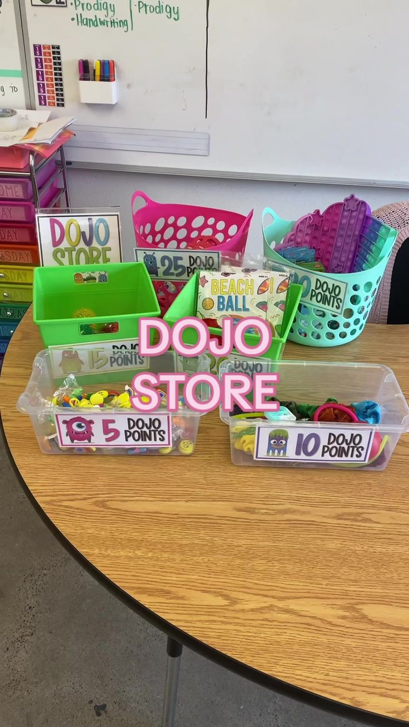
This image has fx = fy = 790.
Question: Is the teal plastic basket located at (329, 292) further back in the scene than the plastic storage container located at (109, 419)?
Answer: yes

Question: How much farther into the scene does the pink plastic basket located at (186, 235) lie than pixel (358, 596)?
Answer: 0.78 metres

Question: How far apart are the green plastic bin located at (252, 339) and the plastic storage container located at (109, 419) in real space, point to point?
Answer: 0.33 metres

